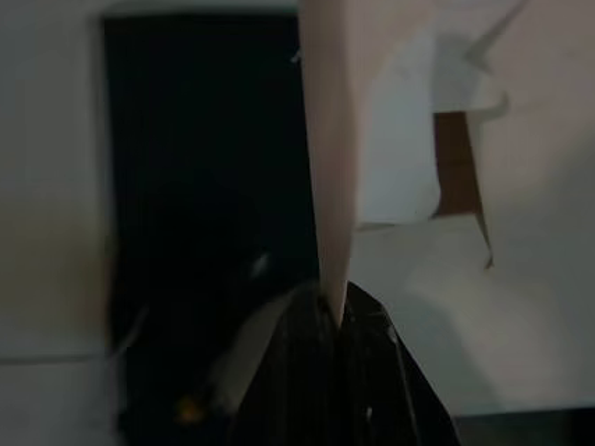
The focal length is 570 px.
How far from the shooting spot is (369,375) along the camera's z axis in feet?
0.246

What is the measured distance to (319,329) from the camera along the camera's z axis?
87mm

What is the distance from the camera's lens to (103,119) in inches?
16.62

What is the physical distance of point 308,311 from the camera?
3.61 inches

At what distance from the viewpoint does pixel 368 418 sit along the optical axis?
70mm

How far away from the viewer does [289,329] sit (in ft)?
0.284

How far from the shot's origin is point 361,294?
8.9 cm

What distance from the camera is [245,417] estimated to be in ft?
0.246
